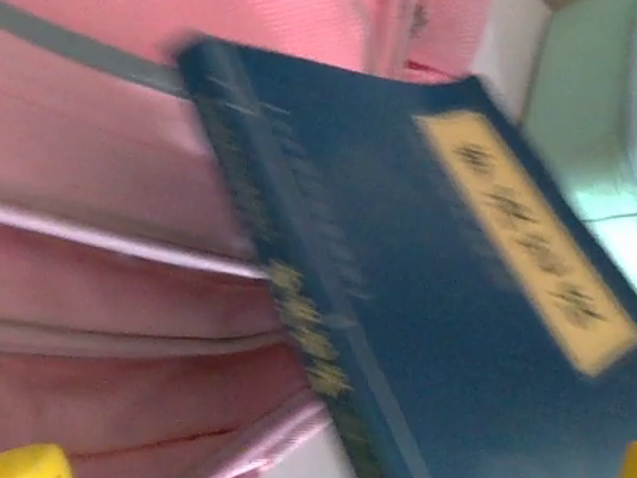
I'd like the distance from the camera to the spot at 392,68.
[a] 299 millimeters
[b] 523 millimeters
a
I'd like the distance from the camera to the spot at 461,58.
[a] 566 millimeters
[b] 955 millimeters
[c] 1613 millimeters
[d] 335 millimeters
d
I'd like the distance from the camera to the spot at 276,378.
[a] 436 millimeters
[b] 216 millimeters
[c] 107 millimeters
b
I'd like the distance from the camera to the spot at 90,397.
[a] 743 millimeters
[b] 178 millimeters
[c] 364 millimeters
b
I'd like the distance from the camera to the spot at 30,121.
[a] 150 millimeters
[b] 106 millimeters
a
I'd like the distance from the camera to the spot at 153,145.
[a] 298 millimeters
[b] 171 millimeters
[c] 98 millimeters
b
